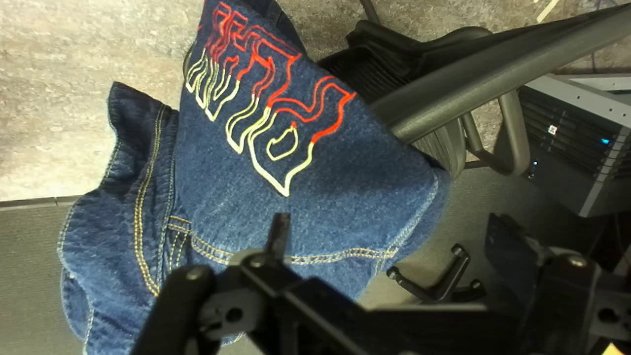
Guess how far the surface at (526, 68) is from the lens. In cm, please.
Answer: 23.6 cm.
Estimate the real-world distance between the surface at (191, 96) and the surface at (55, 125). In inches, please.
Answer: 38.9 in.
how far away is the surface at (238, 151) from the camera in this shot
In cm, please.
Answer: 24.5 cm.
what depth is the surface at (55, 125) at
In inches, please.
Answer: 41.4 in.
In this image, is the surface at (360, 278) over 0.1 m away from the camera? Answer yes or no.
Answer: Yes.
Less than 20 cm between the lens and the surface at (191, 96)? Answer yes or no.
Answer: No.
